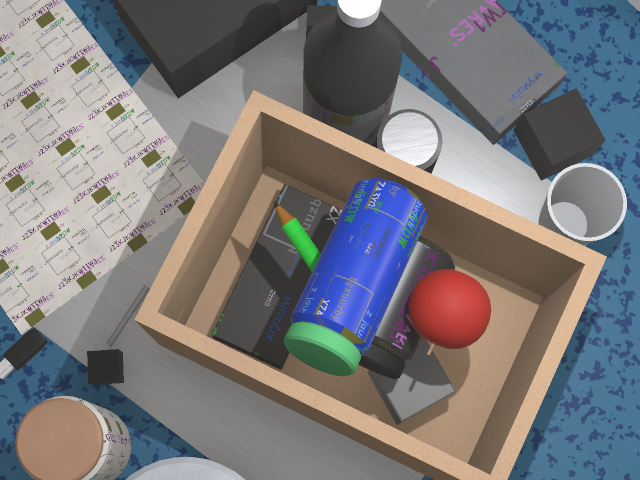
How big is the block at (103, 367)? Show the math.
Physical size ≈ 2.9 cm
Edge pixels: (88, 368), (122, 366)
Size in the image = √((122 − 88)² + (368 − 366)²) = 34 px
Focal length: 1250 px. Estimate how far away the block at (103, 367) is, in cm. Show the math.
Depth = focal length × physical size ÷ size in the image = 1250 × 2.9 ÷ 34 = 106.6 cm
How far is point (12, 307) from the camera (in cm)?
110.3
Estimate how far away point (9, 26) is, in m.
1.154
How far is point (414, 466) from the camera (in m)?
1.029
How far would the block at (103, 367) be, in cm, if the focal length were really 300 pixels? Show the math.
Depth = focal length × physical size ÷ size in the image = 300 × 2.9 ÷ 34 = 25.6 cm
